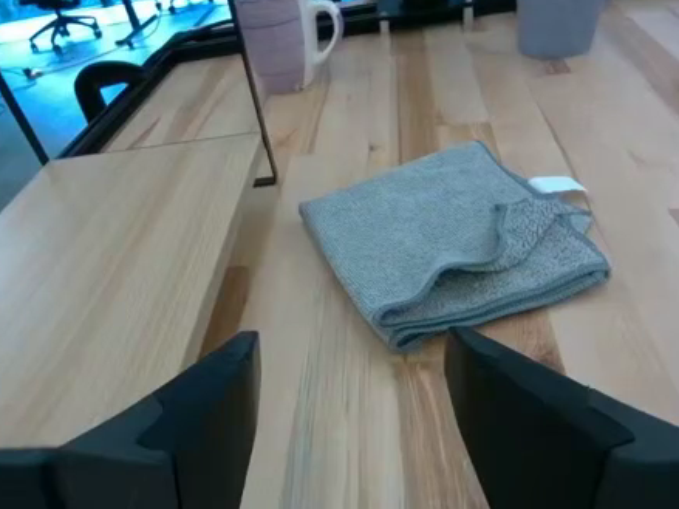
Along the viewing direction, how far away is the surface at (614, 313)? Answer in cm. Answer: Looks like 27.9 cm.
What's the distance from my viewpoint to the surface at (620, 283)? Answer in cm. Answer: Maybe 29.6 cm.
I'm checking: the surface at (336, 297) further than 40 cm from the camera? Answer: No
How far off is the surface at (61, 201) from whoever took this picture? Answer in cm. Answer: About 35.3 cm from the camera.
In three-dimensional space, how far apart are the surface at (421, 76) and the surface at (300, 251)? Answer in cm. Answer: Around 30.6 cm, point to point.
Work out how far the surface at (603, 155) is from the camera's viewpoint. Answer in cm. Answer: It's roughly 39.9 cm from the lens.
